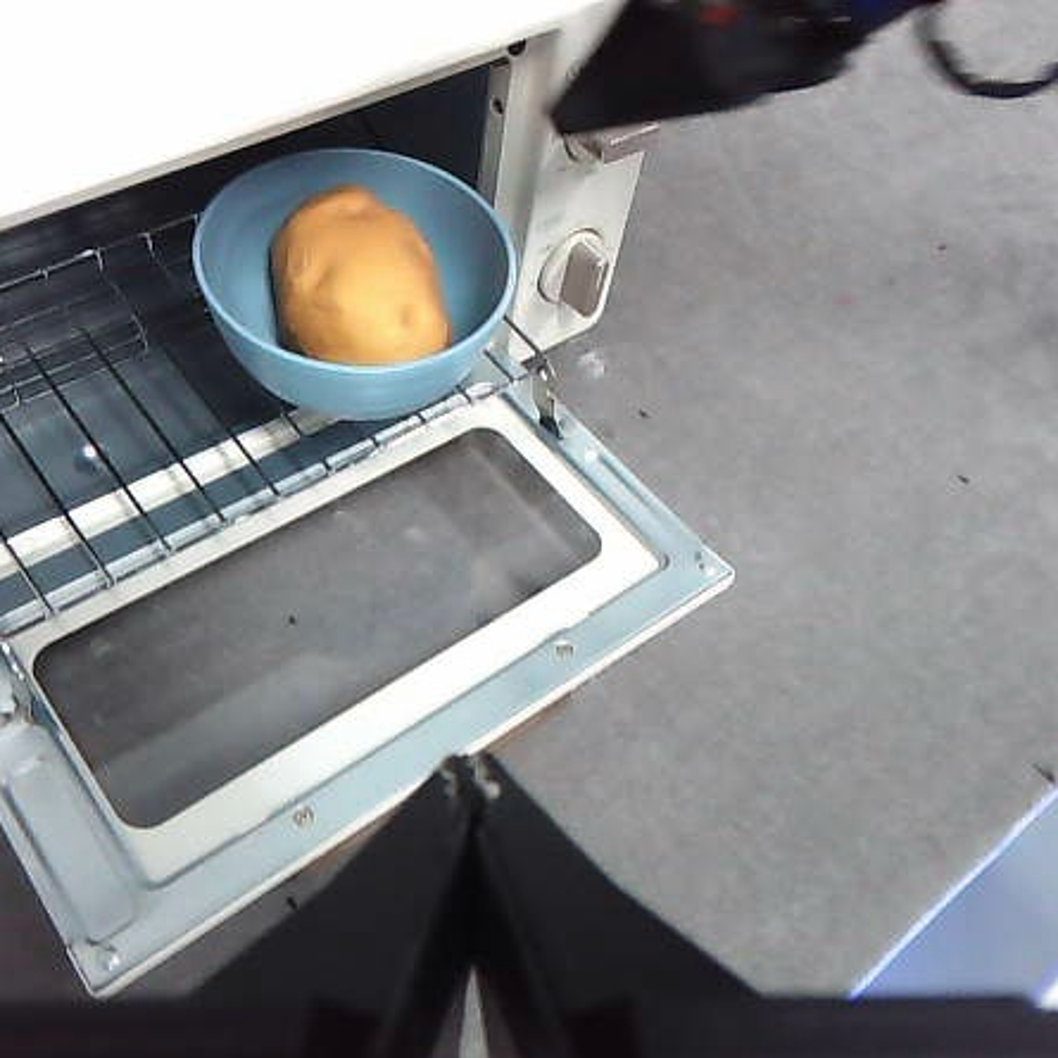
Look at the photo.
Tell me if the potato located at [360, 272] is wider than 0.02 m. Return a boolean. True
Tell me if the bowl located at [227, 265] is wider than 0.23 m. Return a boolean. False
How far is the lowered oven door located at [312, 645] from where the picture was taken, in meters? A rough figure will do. That's 0.47 m.
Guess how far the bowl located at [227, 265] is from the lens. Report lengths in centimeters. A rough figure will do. Estimated at 41 cm.
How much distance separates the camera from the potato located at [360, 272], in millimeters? About 393 mm.
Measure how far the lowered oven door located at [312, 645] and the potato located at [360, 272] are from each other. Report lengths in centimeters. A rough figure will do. Somewhere around 16 cm.
